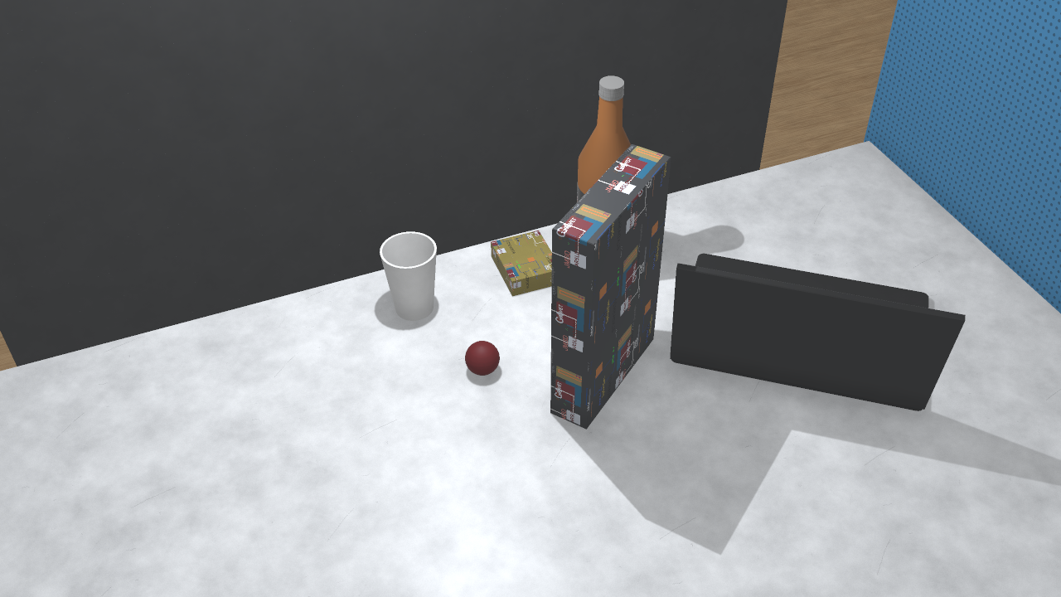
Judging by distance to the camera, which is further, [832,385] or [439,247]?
[439,247]

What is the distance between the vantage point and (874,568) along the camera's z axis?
117.5 centimetres

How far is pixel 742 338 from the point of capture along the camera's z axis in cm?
131.3

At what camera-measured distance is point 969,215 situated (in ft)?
5.178

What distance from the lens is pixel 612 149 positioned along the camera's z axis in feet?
4.478

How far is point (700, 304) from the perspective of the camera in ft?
4.201

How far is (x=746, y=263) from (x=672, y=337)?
0.757 feet

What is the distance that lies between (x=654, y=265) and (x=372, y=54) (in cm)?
60.9

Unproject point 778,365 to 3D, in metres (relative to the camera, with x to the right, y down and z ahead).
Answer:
(0.302, 0.081, 1.337)

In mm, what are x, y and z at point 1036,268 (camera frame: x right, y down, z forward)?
(682, -41, 1480)

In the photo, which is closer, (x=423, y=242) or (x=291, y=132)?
(x=423, y=242)

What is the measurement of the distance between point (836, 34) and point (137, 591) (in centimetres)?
316.7

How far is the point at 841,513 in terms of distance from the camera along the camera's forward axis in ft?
4.025

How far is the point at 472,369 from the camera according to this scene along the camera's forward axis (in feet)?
4.478

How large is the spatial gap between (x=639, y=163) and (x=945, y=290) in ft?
1.767

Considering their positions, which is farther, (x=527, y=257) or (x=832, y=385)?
(x=527, y=257)

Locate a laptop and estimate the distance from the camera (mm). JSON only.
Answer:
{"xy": [811, 331], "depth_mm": 1263}

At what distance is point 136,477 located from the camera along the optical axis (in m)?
1.271
